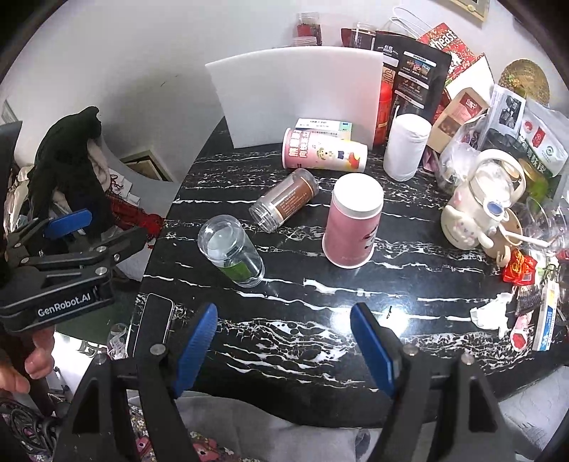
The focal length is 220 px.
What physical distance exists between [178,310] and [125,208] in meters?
0.701

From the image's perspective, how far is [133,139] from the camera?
776 millimetres

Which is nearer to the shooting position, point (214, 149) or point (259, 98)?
point (259, 98)

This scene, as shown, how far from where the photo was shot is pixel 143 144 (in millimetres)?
808

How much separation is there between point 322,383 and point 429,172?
482mm

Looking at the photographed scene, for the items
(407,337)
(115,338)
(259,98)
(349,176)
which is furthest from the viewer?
(115,338)

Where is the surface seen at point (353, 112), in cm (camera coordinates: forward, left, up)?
(37.7, -14.7, 27.7)

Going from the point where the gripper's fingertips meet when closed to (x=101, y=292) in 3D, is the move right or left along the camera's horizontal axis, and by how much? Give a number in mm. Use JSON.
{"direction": "left", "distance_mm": 93}

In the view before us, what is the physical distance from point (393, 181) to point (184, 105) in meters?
0.737

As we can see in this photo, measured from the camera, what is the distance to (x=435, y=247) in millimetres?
326

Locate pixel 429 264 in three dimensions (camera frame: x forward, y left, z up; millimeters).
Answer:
(316, -253, -32)

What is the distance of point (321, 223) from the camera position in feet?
1.266

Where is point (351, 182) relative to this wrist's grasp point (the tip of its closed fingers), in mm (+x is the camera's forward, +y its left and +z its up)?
(116, -81, 112)

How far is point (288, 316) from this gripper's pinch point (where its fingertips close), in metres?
0.205

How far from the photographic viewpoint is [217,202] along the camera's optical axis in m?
0.450

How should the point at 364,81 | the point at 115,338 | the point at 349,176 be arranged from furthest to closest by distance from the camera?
the point at 115,338 > the point at 364,81 > the point at 349,176

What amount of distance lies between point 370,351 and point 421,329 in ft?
0.876

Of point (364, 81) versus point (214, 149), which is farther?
point (214, 149)

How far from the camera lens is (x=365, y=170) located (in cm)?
42.7

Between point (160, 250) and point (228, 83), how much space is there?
390 mm

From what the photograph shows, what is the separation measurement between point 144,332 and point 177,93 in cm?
75.7

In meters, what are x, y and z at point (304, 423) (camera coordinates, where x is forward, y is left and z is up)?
(0.239, -0.031, -0.260)

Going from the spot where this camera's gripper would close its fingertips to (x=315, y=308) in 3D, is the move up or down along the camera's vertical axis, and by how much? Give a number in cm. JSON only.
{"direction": "down", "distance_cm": 5.9}

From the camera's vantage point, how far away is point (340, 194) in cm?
24.0

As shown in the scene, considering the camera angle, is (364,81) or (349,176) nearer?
(349,176)

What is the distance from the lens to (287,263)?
0.361m

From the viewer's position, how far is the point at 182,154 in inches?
33.58
